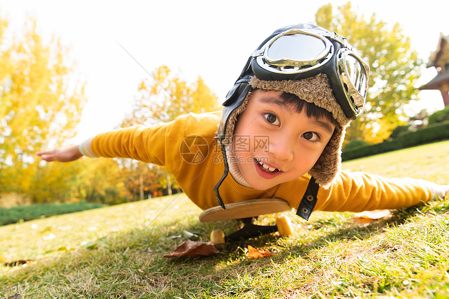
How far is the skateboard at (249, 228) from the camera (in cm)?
41.0
